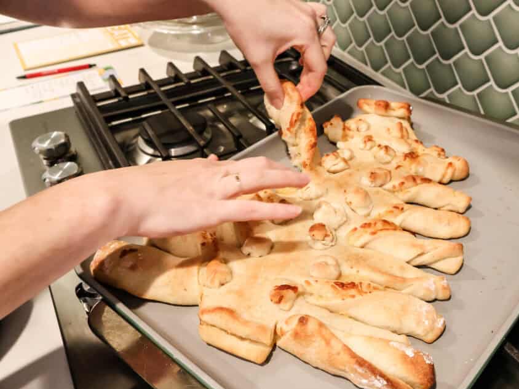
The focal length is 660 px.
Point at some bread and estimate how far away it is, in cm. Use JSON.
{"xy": [325, 255], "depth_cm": 62.2}
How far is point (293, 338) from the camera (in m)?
0.555
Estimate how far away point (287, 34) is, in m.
0.697
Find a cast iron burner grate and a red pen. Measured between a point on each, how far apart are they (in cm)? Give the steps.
Cast iron burner grate: pixel (185, 107), depth ~ 84.9 cm
Red pen: pixel (56, 71), depth ~ 94.4 cm
Difference across the image ~ 21.3 cm
Depth difference = 94.4 - 84.9 = 9.5 cm
Distance = sqrt(difference across the image**2 + depth difference**2) = sqrt(21.3**2 + 9.5**2) = 23.3 cm
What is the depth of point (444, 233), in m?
0.657
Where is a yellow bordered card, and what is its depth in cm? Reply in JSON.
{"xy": [75, 45], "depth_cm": 100.4}
